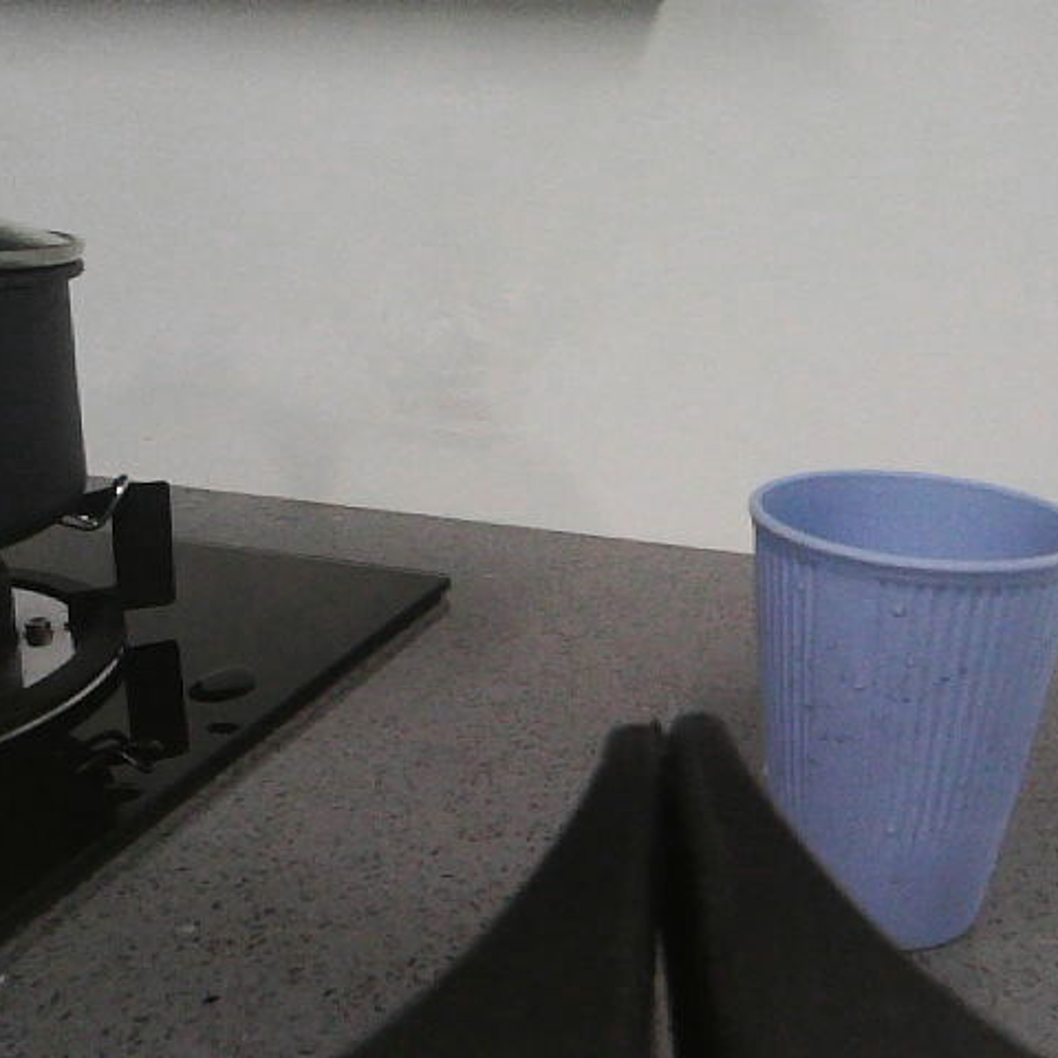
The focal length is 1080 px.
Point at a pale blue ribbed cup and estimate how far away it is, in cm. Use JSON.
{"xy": [915, 594], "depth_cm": 23.4}
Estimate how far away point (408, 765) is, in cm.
35.0
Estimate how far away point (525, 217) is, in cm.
55.1
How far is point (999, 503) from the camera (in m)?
0.294
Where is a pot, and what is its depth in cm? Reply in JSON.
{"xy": [23, 446], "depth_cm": 34.0}
